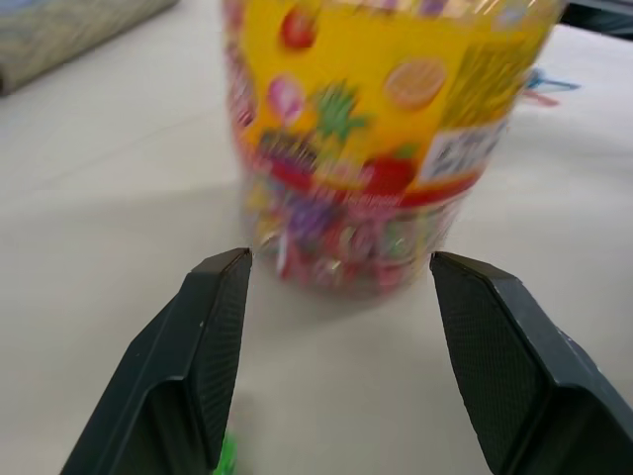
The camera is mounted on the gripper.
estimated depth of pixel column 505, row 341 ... 6.5cm
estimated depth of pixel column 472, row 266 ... 8.3cm
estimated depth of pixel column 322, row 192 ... 14.1cm
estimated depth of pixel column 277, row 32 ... 11.1cm
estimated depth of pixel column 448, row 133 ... 12.1cm
